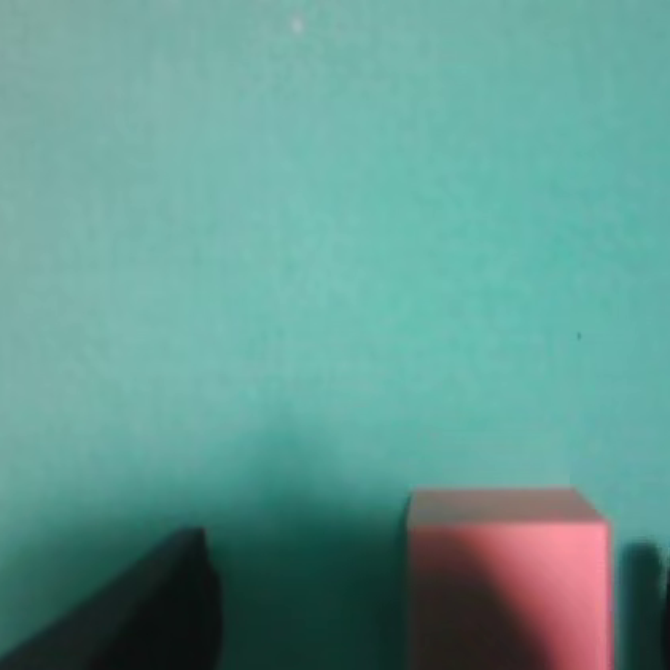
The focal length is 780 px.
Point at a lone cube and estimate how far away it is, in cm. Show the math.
Location: (510, 615)
Edge pixels: (408, 612), (611, 612)
Apparent size = 611 − 408 = 203 px
Real size ≈ 3.0 cm
Depth = focal length × real size / apparent size = 780 × 3.0 / 203 = 11.5 cm
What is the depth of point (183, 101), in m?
0.138
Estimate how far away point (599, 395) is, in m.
0.141
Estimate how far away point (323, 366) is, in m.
0.140
